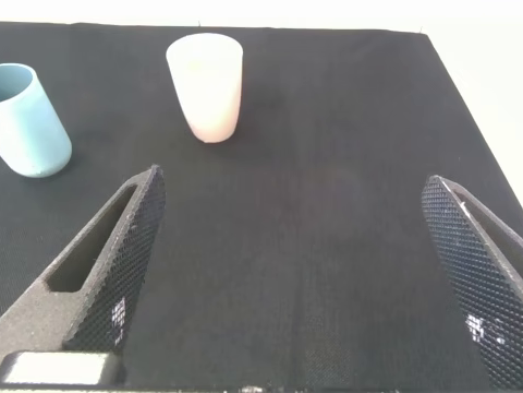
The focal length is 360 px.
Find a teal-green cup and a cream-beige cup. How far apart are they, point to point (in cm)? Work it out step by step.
Teal-green cup: at (12, 118), depth ≈ 34.6 cm
Cream-beige cup: at (207, 84), depth ≈ 38.1 cm
Gap in the image plane ≈ 19.2 cm
Depth gap = 38.1 − 34.6 = 3.5 cm
Distance = √(gap in the image plane² + depth gap²) = √(19.2² + 3.5²) = 19.5 cm
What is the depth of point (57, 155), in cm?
41.4
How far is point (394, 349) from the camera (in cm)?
30.3
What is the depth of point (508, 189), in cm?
39.9
